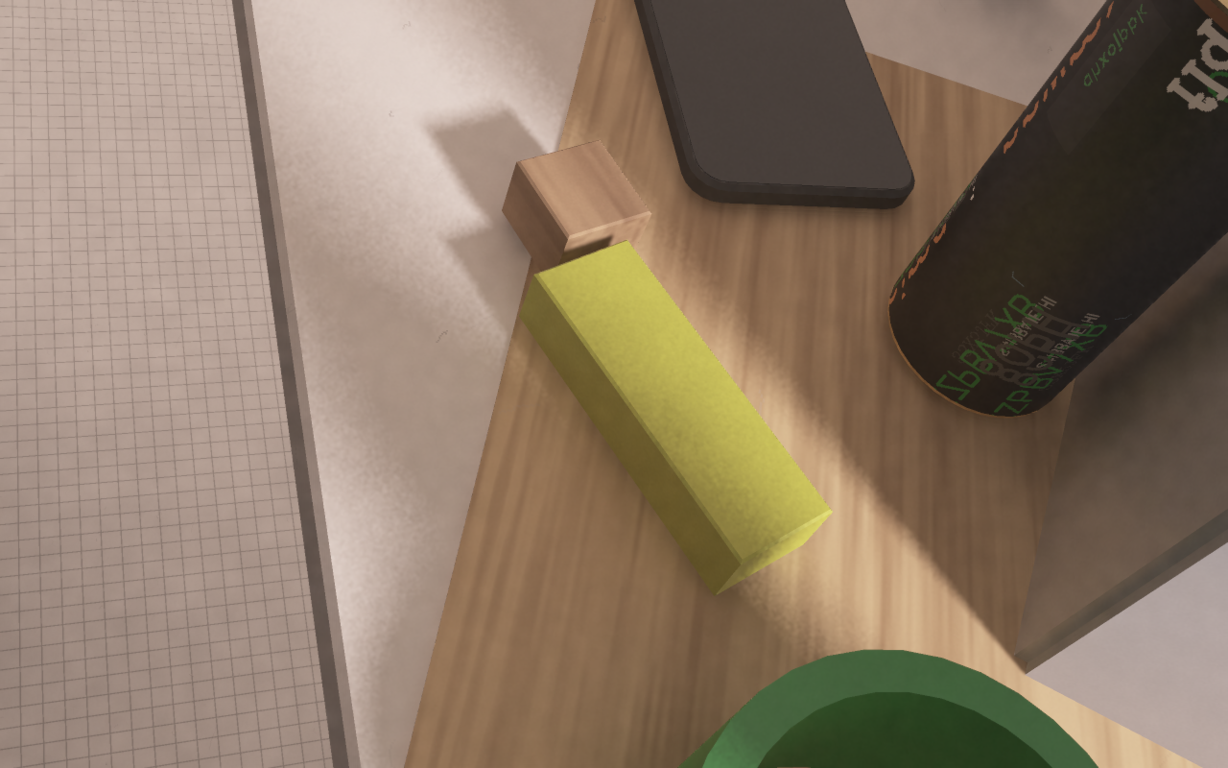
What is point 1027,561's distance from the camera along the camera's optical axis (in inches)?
12.43

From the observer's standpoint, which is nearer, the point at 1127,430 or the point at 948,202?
the point at 1127,430

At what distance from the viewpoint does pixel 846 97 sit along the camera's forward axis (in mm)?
382

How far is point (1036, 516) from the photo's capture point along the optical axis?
32.4cm

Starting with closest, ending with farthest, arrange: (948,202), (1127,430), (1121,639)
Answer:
(1121,639) → (1127,430) → (948,202)

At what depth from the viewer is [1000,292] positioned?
0.301m

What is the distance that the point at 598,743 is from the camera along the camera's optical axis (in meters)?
0.260

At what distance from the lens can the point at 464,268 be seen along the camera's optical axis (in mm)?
319

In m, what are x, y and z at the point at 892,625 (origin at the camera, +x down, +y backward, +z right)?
(0.057, -0.295, 0.066)

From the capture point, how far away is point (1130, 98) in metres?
0.255

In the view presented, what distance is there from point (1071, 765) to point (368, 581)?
144mm

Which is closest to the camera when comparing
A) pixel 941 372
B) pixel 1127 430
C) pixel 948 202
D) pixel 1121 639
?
pixel 1121 639

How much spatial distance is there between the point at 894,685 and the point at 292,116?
211mm

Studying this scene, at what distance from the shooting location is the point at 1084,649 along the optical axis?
0.281m

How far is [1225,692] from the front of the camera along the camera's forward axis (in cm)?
27.3

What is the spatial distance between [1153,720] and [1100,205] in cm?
12.0

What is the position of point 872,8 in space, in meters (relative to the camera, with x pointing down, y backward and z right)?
(-0.128, -0.426, 0.088)

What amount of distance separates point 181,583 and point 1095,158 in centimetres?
78.0

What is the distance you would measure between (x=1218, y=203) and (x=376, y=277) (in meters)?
0.192

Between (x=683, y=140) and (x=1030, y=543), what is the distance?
0.144m

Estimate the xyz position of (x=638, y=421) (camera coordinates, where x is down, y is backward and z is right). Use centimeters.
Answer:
(0.9, -28.5, 0.6)

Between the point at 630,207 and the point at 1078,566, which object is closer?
the point at 1078,566
